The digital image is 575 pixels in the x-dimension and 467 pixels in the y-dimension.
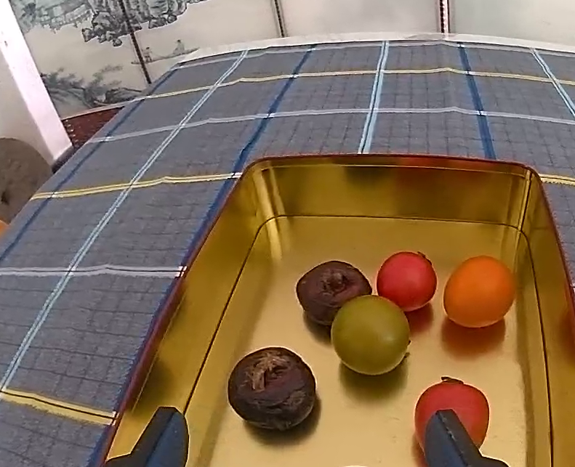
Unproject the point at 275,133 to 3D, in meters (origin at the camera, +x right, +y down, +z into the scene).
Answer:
(-0.011, -0.093, 0.411)

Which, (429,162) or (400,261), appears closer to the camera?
(400,261)

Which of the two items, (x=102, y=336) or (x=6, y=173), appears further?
(x=6, y=173)

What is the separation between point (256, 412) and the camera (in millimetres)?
180

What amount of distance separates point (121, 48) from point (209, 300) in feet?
4.566

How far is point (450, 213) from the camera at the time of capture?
27.0 centimetres

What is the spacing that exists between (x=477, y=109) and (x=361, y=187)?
0.659 feet

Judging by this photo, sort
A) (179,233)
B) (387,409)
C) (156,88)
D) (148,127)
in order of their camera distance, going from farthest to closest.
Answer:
(156,88), (148,127), (179,233), (387,409)

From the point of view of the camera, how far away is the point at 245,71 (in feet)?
1.871

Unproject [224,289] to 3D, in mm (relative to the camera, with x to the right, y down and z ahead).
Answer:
(-36, 31, 252)

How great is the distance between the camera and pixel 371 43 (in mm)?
587

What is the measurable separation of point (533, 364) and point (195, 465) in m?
0.172

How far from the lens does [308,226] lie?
0.295m

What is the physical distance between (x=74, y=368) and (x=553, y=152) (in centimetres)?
39.2

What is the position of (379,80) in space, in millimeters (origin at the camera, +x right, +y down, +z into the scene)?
(100, -173, 474)

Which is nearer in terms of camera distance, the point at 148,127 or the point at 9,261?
the point at 9,261

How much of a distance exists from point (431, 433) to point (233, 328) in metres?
0.156

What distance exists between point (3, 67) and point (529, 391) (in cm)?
188.1

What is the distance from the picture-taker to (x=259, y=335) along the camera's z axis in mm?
237

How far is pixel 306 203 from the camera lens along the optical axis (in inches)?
11.56

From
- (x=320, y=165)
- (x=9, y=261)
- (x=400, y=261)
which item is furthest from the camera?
(x=9, y=261)

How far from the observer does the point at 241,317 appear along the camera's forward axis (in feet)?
0.813

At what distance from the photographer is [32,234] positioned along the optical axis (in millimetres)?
374
